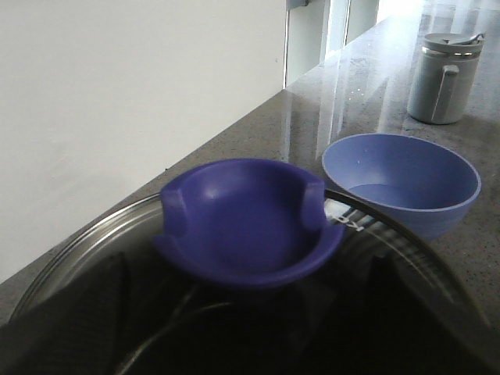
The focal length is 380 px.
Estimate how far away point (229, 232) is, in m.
0.128
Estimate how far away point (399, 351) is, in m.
0.101
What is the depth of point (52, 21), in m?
0.321
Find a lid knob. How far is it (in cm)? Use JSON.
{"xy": [249, 222], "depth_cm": 13.1}
